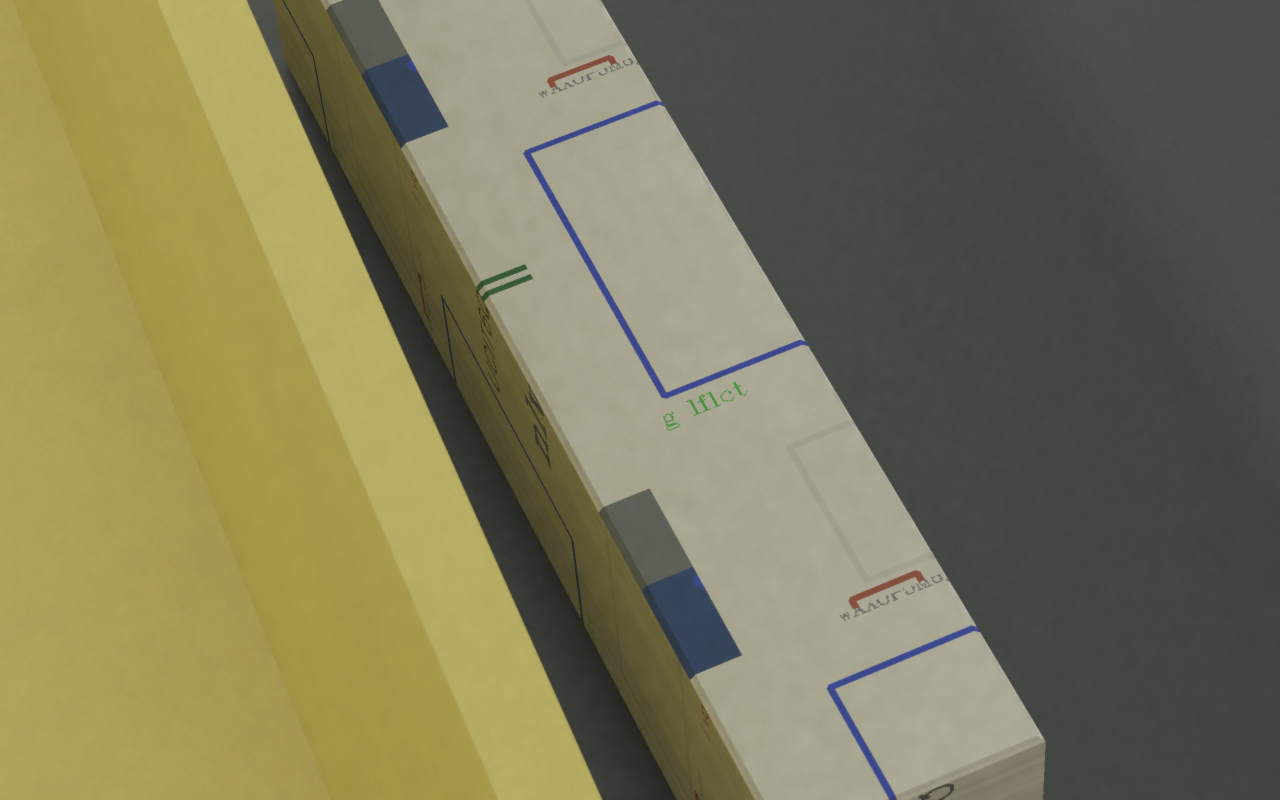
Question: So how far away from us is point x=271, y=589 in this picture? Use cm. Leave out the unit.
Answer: 51.3

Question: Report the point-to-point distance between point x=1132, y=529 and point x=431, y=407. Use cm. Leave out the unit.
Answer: 10.0

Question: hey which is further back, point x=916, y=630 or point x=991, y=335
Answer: point x=991, y=335

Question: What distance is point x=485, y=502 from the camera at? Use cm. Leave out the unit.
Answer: 56.7

